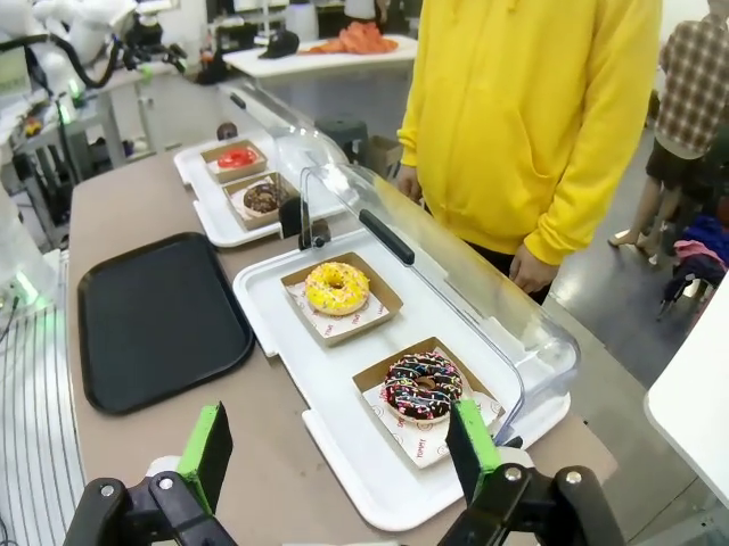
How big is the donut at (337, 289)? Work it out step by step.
True span ≈ 9.1 cm
Edges: (305, 288), (368, 288)
Span in the image = 368 - 305 = 63 px
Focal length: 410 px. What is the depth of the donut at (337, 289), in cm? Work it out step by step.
Distance = focal length * true span / span in the image = 410 * 9.1 / 63 = 59.2 cm
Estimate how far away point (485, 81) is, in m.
0.583
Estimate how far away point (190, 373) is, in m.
0.514
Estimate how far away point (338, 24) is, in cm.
299.5
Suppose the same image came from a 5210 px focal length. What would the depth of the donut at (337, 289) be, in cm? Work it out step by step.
Distance = focal length * true span / span in the image = 5210 * 9.1 / 63 = 752.6 cm
